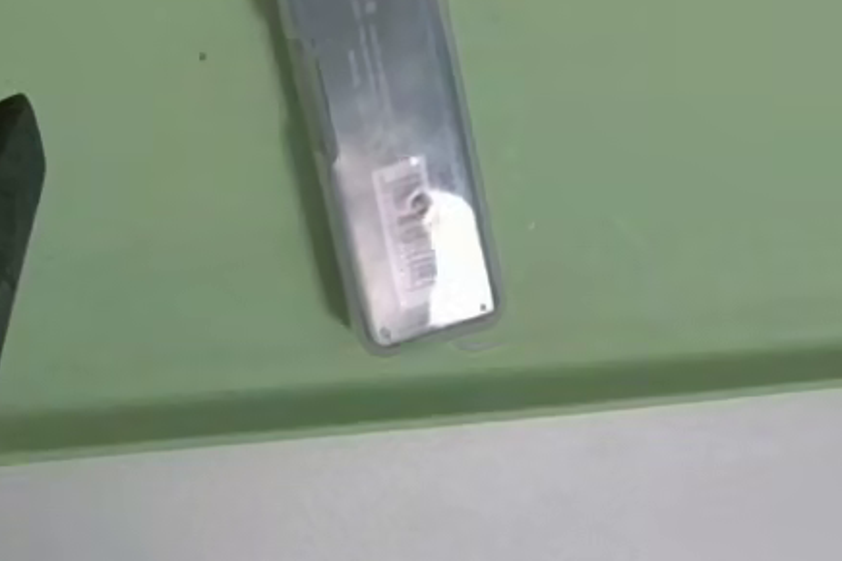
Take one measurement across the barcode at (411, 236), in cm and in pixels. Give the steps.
Physical size ~ 3.2 cm
Opposite edges: (399, 164), (423, 299)
Size in the image = sqrt((423 - 399)**2 + (299 - 164)**2) = 137 px
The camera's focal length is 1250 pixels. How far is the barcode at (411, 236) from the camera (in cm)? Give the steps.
Depth = focal length * physical size / size in the image = 1250 * 3.2 / 137 = 29.2 cm
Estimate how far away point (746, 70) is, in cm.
31.2
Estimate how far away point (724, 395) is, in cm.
32.4
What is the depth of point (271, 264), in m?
0.289
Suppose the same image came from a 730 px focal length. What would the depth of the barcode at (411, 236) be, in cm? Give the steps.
Depth = focal length * physical size / size in the image = 730 * 3.2 / 137 = 17.1 cm
